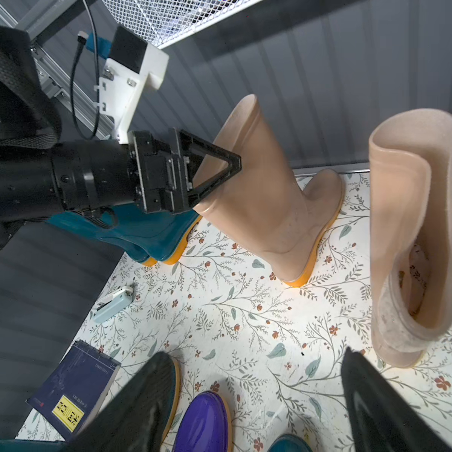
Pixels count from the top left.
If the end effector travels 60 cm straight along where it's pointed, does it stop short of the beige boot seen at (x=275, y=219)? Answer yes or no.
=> no
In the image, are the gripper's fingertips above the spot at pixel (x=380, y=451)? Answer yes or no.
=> yes
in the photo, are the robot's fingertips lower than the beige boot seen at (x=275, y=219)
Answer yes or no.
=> yes
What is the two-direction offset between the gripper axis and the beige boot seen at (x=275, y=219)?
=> 1.9 cm right, 6.9 cm down
